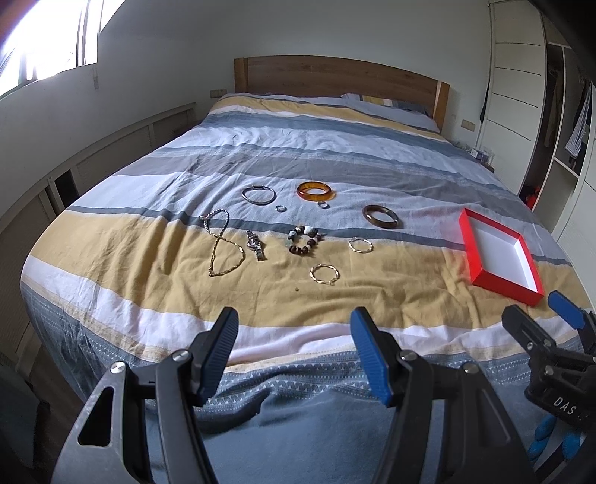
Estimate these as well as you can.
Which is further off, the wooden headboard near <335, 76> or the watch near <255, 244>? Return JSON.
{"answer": "wooden headboard"}
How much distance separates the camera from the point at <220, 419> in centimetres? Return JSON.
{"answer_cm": 17.1}
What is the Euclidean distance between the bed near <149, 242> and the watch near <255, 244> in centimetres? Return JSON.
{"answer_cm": 19.1}
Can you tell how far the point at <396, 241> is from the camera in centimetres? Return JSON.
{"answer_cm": 37.7}
